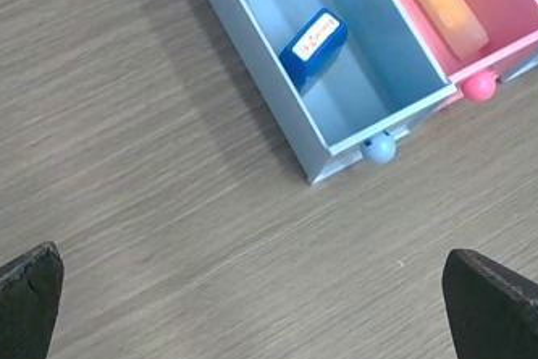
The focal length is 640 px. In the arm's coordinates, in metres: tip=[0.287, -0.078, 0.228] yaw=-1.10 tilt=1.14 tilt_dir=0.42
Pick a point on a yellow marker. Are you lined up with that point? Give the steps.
Yellow marker: at (449, 13)
Where the gripper would land if it went straight down: (223, 311)
Gap right in the picture ≈ 0.137 m
Gap up in the picture ≈ 0.181 m
Picture right, in the arm's axes = (cos(yaw), sin(yaw)) = (cos(-1.10), sin(-1.10)) = (0.454, -0.891)
Picture up, in the arm's axes = (-sin(yaw), cos(yaw)) = (0.891, 0.454)
Move = gap right · picture right + gap up · picture up = 0.137 · (0.454, -0.891) + 0.181 · (0.891, 0.454) = (0.223, -0.040) m
Goal = tip + move = (0.287, -0.078) + (0.223, -0.040) = (0.510, -0.118) m
Distance to move = √(0.223² + (-0.040)²) = 0.227 m
Lined up (within 0.02 m)? 0.227 ≥ 0.02, so no
